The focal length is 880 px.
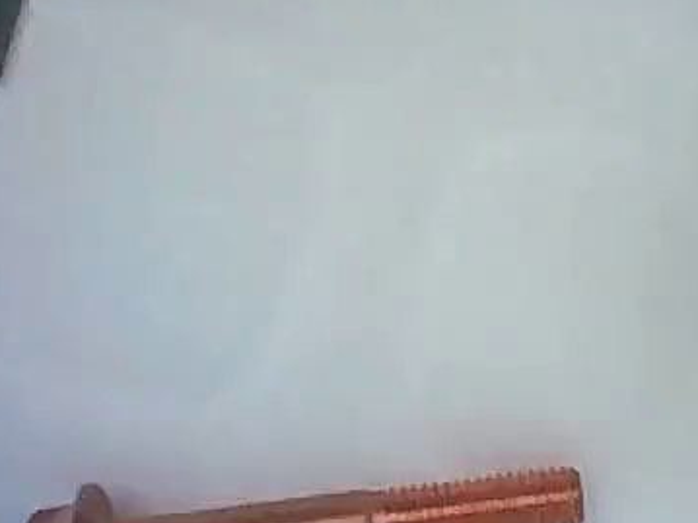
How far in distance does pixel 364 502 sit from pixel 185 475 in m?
0.056

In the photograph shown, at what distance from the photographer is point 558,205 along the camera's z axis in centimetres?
26.2

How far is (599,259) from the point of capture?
10.08 inches

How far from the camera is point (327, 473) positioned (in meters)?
0.259

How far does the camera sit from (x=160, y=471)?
0.885 feet

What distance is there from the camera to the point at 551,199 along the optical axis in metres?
0.262

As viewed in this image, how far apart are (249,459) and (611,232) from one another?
0.415 ft

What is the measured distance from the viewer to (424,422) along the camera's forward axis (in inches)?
10.12

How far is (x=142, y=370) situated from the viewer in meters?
0.277

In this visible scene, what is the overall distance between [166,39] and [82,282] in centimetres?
8.4

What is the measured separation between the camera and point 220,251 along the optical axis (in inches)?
11.02

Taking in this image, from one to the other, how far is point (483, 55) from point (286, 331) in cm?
10.7

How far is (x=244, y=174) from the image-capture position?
28.4cm

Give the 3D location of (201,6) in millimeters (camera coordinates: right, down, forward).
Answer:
(-49, -85, 298)

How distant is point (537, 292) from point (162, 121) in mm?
133

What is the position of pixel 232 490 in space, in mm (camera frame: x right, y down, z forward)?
(-33, 66, 263)

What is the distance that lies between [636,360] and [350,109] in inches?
4.65

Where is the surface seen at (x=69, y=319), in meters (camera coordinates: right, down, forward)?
(-0.086, 0.018, 0.285)
